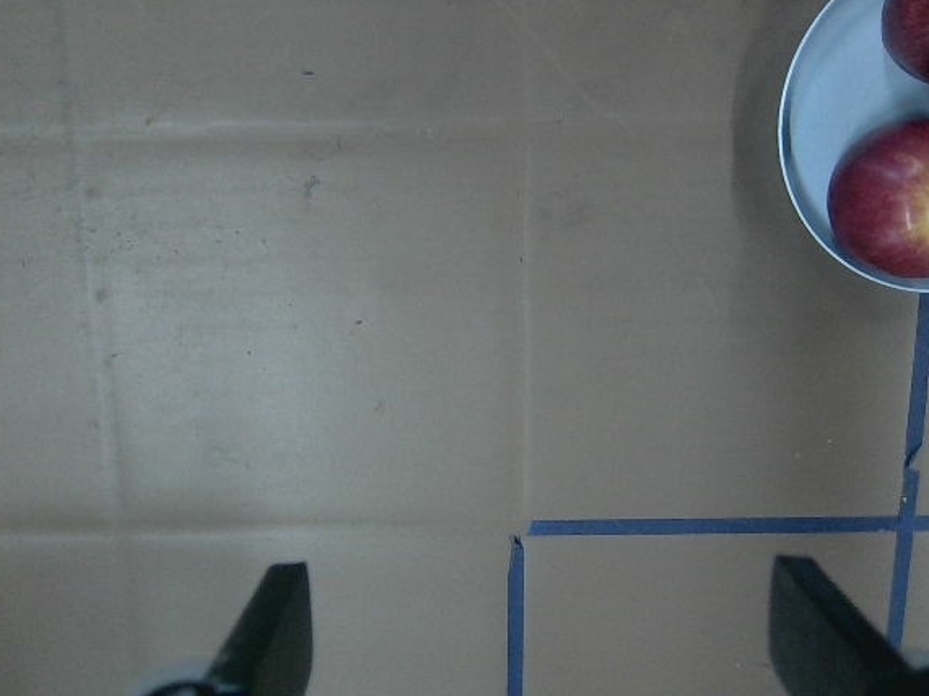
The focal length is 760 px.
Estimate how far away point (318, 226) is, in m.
0.427
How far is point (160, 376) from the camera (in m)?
0.440
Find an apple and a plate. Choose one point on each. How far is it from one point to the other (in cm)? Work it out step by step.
Apple: pixel (911, 192), depth ~ 35.6 cm
Plate: pixel (846, 90), depth ~ 40.9 cm
Gap in the image plane ~ 6.4 cm
Depth gap = 40.9 - 35.6 = 5.3 cm
Straight-line distance = sqrt(gap in the image plane**2 + depth gap**2) = sqrt(6.4**2 + 5.3**2) = 8.3 cm
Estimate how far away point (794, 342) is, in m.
0.437
